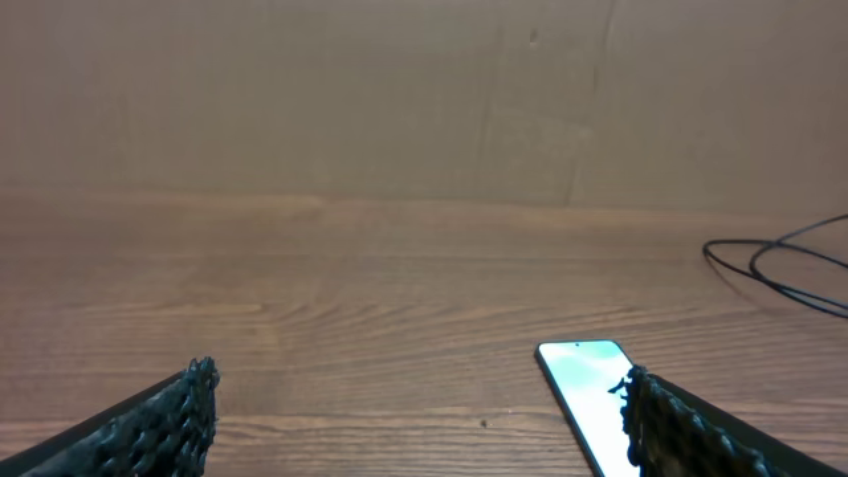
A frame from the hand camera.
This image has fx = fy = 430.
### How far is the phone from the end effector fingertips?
0.292 m.

